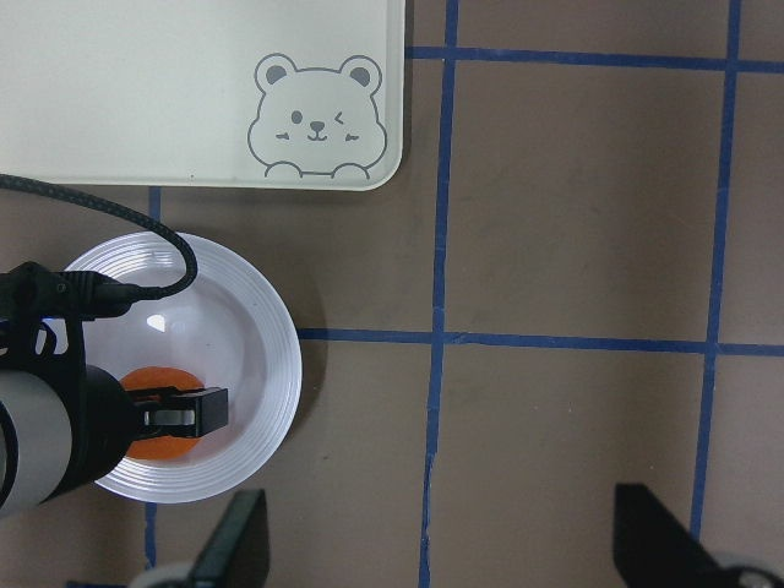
the plate at (265, 357) left-right relation to gripper: left
fingertip advance needed to reach the plate at (265, 357): 30.8 cm
